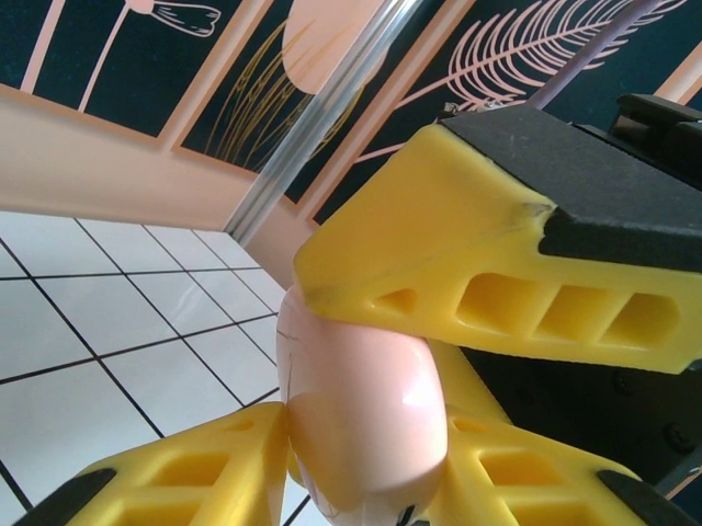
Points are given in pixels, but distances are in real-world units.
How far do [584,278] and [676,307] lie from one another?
0.65 inches

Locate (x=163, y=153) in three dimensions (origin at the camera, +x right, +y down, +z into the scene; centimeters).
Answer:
(-24.9, -15.0, 58.1)

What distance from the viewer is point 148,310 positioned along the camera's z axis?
1.468 ft

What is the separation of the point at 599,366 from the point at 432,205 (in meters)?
0.077

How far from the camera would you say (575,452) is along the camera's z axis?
0.068 metres

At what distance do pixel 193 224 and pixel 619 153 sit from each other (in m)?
0.734

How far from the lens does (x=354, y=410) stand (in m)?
0.066

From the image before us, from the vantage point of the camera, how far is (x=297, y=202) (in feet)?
2.663

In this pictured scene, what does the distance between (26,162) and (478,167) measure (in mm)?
528

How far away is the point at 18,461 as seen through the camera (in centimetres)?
25.3

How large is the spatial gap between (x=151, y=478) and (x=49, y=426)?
0.285 m

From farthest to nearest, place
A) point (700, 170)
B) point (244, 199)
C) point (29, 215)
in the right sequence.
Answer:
point (244, 199)
point (29, 215)
point (700, 170)

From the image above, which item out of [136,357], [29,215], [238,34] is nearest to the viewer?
[136,357]

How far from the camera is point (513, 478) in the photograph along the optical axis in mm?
68

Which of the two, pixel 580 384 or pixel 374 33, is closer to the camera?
pixel 580 384

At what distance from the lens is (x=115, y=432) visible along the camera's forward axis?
1.015ft

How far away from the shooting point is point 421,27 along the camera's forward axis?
72.9cm

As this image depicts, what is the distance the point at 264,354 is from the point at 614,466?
489mm

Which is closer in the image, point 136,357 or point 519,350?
point 519,350

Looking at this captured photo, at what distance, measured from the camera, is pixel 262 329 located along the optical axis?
1.882 feet

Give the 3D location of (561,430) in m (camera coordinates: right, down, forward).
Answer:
(0.057, 0.044, 0.116)

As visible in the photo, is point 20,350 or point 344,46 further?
point 344,46

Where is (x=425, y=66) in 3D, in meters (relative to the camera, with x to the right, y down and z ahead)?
(0.129, -0.337, 0.729)
